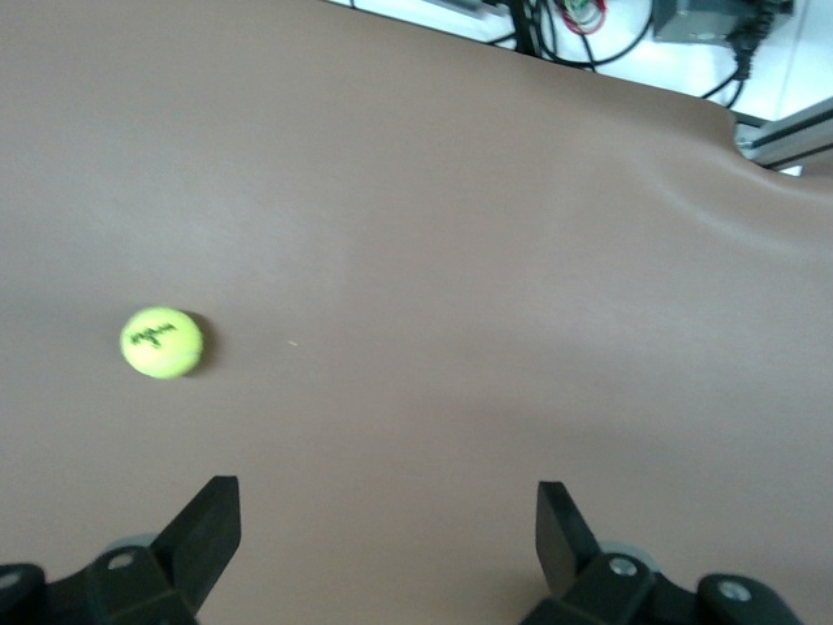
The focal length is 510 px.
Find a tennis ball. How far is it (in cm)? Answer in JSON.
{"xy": [160, 337], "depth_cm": 46.8}
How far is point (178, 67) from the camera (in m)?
0.51
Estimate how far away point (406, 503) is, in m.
0.55
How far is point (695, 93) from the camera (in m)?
0.56
